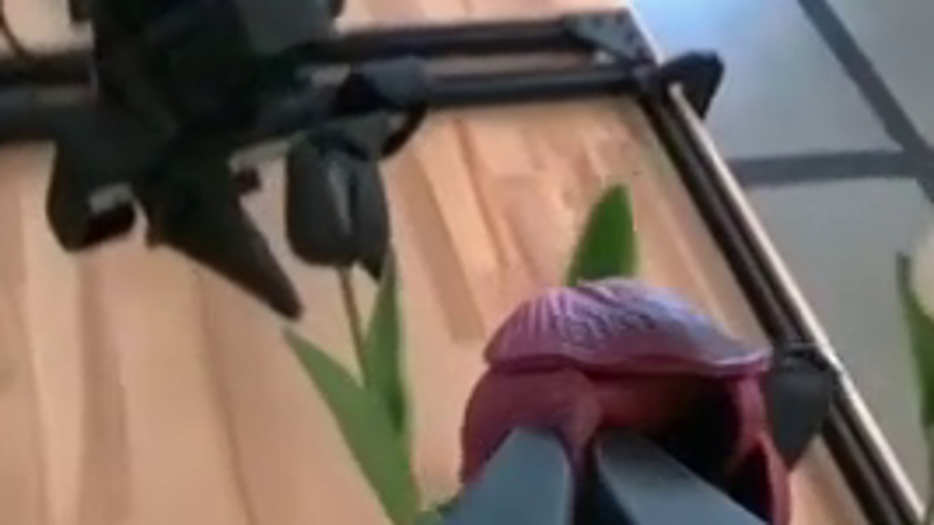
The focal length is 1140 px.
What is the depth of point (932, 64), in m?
2.441
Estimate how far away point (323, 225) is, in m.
0.506
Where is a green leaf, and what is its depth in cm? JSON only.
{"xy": [358, 411], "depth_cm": 39.6}
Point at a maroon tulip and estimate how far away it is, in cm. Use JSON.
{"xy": [613, 358], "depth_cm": 10.9}
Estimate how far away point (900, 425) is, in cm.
180.4
